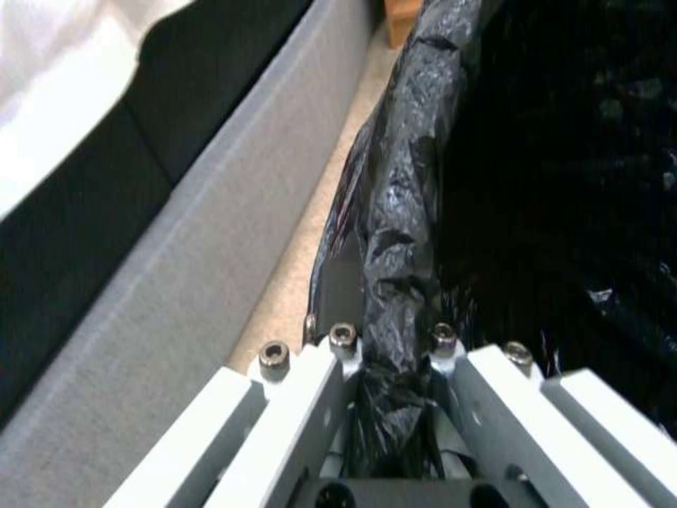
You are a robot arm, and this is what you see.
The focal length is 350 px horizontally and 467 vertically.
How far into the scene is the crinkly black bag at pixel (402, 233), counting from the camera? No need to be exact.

103 millimetres

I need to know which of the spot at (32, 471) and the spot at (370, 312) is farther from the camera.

The spot at (32, 471)

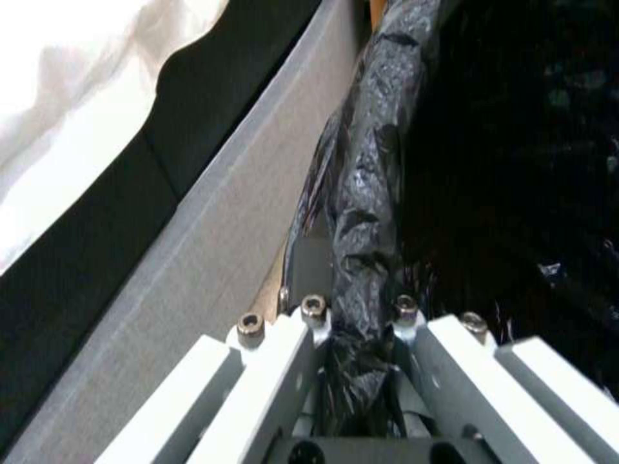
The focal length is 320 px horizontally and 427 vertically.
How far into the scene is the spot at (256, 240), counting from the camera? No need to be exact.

530 millimetres

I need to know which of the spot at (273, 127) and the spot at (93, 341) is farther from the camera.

The spot at (273, 127)

